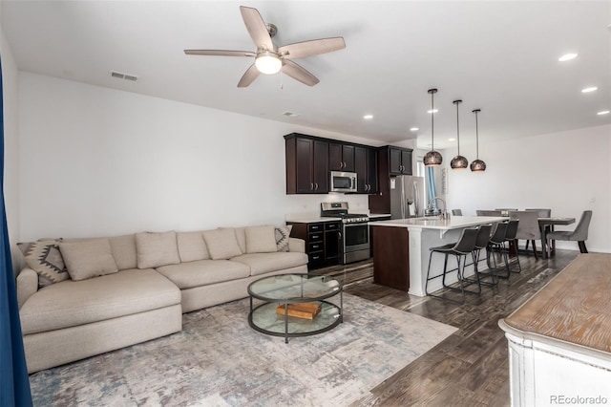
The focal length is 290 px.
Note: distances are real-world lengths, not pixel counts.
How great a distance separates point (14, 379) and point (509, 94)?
5678 millimetres

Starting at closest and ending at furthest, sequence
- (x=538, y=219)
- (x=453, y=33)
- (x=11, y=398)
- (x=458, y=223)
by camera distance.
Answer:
(x=11, y=398)
(x=453, y=33)
(x=458, y=223)
(x=538, y=219)

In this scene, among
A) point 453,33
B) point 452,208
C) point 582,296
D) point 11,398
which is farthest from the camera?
point 452,208

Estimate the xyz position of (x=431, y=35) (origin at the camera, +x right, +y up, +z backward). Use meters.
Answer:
(1.14, 1.52, -2.61)

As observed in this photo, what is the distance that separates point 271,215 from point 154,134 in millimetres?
2311

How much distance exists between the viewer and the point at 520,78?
361 cm

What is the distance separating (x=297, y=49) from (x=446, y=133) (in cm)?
556

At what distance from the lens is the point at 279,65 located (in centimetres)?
226

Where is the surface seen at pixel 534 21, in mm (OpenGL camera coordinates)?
(1928, 1533, -2428)

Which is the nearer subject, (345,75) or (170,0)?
(170,0)

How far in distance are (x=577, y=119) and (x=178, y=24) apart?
7.33m

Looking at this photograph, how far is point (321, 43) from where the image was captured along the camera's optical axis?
7.13 feet

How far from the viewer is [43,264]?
2766 mm

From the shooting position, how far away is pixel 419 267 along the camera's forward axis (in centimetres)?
379

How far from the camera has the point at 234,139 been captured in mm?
4863

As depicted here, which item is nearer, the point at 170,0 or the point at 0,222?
the point at 0,222

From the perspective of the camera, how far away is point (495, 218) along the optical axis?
502 cm

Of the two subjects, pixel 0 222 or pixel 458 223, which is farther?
pixel 458 223

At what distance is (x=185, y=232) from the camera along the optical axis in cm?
408

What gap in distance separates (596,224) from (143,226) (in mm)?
9111

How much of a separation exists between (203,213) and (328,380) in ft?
10.6

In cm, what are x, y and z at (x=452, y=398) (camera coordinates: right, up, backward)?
(93, -124, -183)

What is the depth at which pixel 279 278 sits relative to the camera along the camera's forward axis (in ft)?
10.9
